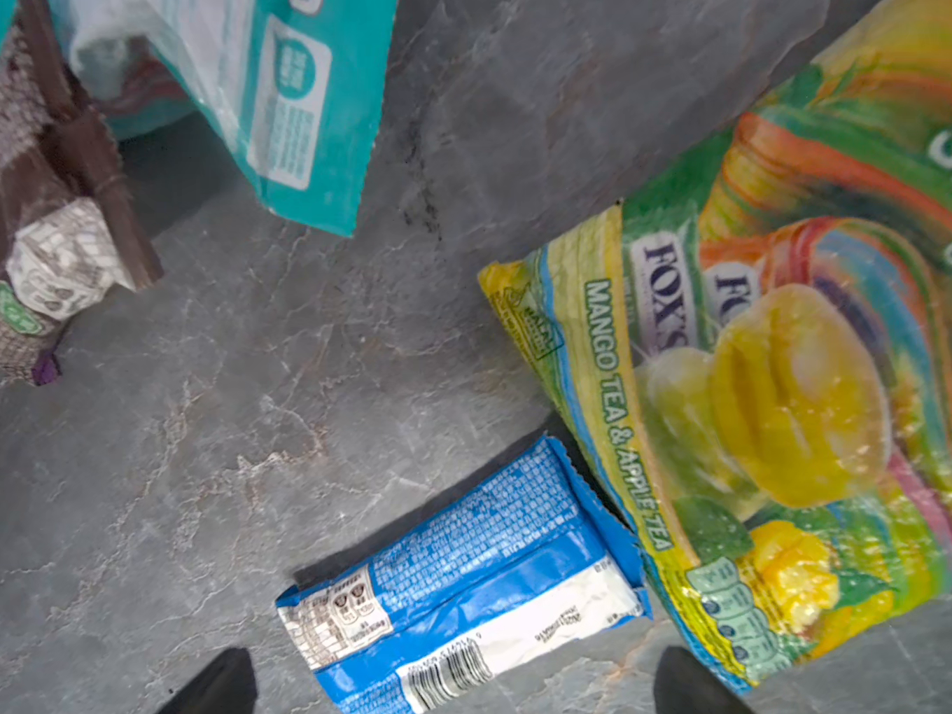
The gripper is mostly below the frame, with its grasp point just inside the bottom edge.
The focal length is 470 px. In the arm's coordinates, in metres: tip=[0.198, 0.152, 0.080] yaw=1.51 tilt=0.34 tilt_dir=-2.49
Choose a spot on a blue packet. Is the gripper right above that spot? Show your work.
Blue packet: pixel (514, 575)
Going straight down, the gripper lands at: (486, 542)
Offset right in the image ≈ 0.009 m
Offset up in the image ≈ -0.010 m
Image right, in the arm's axes = (cos(yaw), sin(yaw)) = (cos(1.51), sin(1.51)) = (0.061, 0.998)
Image up, in the arm's axes = (-sin(yaw), cos(yaw)) = (-0.998, 0.061)
Move = offset right × image right + offset up × image up = 0.009 × (0.061, 0.998) + (-0.010) × (-0.998, 0.061) = (0.011, 0.008) m
Target = tip + move = (0.198, 0.152) + (0.011, 0.008) = (0.209, 0.160) m
Distance to move = √(0.011² + 0.008²) = 0.014 m
Lined up (within 0.02 m)? 0.014 < 0.02, so yes
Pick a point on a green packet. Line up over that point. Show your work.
Green packet: pixel (817, 342)
Going straight down, the gripper lands at: (486, 542)
Offset right in the image ≈ 0.074 m
Offset up in the image ≈ 0.060 m
Image right, in the arm's axes = (cos(yaw), sin(yaw)) = (cos(1.51), sin(1.51)) = (0.061, 0.998)
Image up, in the arm's axes = (-sin(yaw), cos(yaw)) = (-0.998, 0.061)
Move = offset right × image right + offset up × image up = 0.074 × (0.061, 0.998) + 0.060 × (-0.998, 0.061) = (-0.055, 0.078) m
Target = tip + move = (0.198, 0.152) + (-0.055, 0.078) = (0.143, 0.230) m
Distance to move = √((-0.055)² + 0.078²) = 0.095 m
Lined up to begin with (within 0.02 m)? 0.095 ≥ 0.02, so no
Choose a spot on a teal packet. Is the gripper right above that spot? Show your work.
Teal packet: pixel (281, 65)
Going straight down, the gripper lands at: (486, 542)
Offset right in the image ≈ -0.041 m
Offset up in the image ≈ 0.114 m
Image right, in the arm's axes = (cos(yaw), sin(yaw)) = (cos(1.51), sin(1.51)) = (0.061, 0.998)
Image up, in the arm's axes = (-sin(yaw), cos(yaw)) = (-0.998, 0.061)
Move = offset right × image right + offset up × image up = -0.041 × (0.061, 0.998) + 0.114 × (-0.998, 0.061) = (-0.116, -0.034) m
Target = tip + move = (0.198, 0.152) + (-0.116, -0.034) = (0.082, 0.118) m
Distance to move = √((-0.116)² + (-0.034)²) = 0.121 m
Lined up (within 0.02 m)? 0.121 ≥ 0.02, so no
